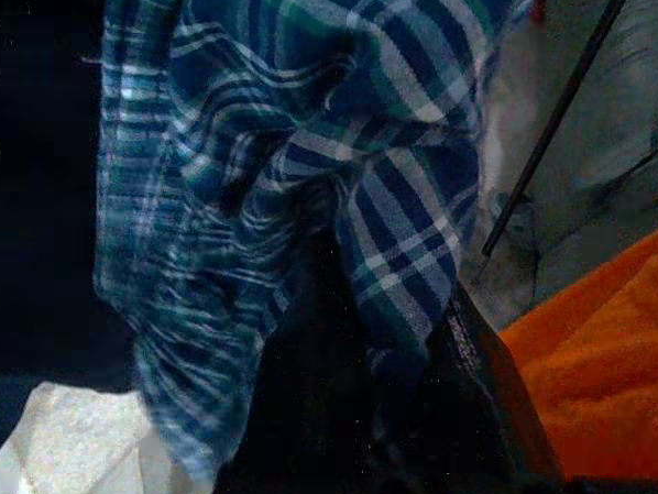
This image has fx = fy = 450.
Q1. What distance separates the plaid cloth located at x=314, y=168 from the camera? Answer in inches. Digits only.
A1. 3

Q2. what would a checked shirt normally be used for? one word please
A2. wearing

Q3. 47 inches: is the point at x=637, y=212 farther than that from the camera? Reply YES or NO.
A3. NO

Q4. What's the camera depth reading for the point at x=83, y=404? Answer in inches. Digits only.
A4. 29

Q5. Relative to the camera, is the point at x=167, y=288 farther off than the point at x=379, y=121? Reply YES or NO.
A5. YES

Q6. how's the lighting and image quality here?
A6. dim, grainy and a bit blurry

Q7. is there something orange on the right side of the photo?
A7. yes, there's an orange piece of what looks like fabric at the lower right.

